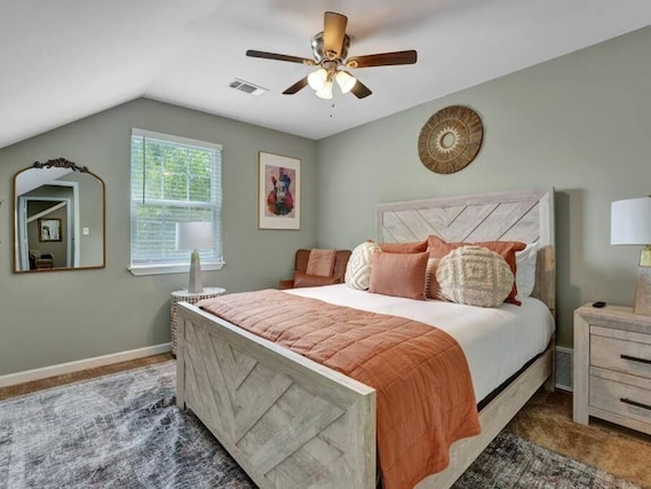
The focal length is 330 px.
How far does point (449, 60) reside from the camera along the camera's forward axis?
104 inches

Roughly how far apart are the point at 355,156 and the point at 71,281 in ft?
10.9

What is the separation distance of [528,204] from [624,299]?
912 mm

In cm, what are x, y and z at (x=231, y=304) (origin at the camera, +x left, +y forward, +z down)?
(63, 217, 40)

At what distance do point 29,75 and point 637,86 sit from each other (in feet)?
12.4

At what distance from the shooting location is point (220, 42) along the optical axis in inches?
90.4

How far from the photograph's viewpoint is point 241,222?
392 cm

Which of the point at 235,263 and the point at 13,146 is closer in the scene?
the point at 13,146

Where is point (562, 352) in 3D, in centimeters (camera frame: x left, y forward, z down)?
(-184, 267, 84)

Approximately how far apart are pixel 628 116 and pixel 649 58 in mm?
370

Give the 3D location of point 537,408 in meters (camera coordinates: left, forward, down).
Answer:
(-1.49, 2.40, 1.15)

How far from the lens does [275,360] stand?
1366mm

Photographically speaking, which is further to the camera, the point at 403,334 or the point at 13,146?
the point at 13,146

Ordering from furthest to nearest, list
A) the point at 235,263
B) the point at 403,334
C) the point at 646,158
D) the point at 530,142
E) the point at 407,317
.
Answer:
the point at 235,263
the point at 530,142
the point at 646,158
the point at 407,317
the point at 403,334

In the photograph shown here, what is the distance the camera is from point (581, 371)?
7.21 feet

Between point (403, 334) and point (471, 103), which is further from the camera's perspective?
point (471, 103)

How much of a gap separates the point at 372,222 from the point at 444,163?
3.54ft

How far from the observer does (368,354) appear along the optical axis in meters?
1.28

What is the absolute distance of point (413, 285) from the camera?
2.48 metres

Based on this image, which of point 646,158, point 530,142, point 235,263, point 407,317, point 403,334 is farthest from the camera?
point 235,263

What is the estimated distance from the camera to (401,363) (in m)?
1.25

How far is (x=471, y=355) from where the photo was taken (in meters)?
1.58

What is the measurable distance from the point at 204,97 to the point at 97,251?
1.78 metres
